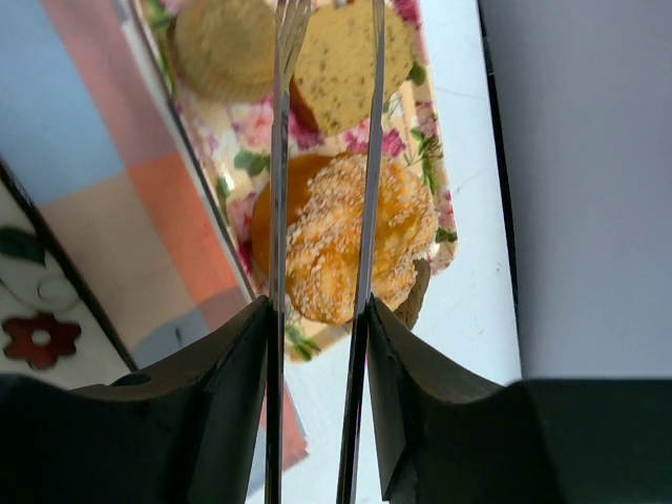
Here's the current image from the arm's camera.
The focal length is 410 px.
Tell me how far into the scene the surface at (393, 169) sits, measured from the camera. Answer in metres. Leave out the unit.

0.265

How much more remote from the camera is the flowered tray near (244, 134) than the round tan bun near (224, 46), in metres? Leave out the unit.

0.056

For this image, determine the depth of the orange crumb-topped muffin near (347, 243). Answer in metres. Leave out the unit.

0.263

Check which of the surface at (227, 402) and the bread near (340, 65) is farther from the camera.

bread near (340, 65)

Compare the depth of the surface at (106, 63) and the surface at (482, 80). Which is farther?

surface at (482, 80)

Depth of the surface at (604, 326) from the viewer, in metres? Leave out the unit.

0.468

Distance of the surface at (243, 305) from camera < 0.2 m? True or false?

false

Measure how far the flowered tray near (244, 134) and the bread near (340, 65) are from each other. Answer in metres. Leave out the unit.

0.084

